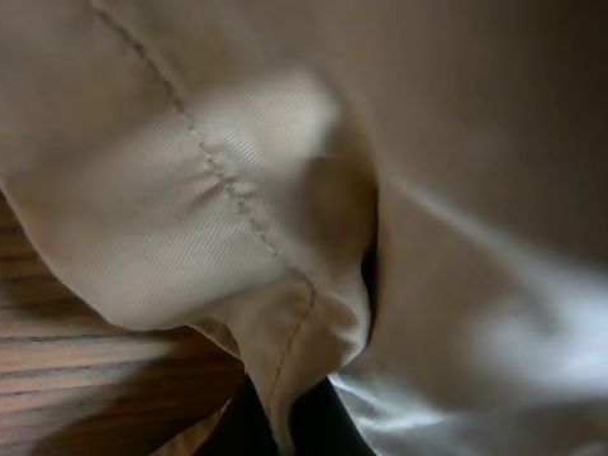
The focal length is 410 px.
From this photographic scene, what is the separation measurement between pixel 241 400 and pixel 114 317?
0.027m

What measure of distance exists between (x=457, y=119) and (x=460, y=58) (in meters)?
0.011

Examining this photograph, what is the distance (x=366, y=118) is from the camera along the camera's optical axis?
6.7cm

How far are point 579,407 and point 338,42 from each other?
143 mm

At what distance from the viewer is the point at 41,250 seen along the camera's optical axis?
0.203 feet

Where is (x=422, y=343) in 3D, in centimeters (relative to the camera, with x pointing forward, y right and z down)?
(10.5, 3.0, 2.9)

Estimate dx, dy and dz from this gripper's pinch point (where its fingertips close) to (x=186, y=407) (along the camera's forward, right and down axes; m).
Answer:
(0.000, -0.023, 0.008)

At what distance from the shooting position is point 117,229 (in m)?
0.065

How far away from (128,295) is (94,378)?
0.024 metres

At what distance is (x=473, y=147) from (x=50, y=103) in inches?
2.70

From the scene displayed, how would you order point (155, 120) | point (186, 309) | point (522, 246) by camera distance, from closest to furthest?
point (155, 120) < point (186, 309) < point (522, 246)

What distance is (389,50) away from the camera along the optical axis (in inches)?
2.40

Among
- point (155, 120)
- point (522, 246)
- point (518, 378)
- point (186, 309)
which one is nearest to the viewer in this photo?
point (155, 120)

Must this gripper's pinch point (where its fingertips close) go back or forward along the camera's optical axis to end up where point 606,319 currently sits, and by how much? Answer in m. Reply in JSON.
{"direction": "forward", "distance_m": 0.018}

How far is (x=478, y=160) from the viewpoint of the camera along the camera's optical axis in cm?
7.9

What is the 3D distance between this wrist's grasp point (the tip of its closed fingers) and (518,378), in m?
0.071

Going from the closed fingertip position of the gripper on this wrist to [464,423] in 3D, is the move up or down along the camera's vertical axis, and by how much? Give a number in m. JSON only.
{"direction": "down", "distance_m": 0.025}

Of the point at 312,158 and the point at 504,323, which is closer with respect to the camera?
the point at 312,158

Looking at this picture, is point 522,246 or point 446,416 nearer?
point 522,246

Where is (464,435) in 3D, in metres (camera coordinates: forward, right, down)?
(0.128, 0.049, 0.064)

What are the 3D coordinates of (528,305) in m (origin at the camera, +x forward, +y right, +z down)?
(0.109, 0.058, 0.020)

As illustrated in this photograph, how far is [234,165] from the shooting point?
0.211 ft

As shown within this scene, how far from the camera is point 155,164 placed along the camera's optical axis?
0.198ft

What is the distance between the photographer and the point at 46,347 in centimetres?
7.3

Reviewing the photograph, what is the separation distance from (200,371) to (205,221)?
0.130 ft

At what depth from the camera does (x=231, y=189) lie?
66 millimetres
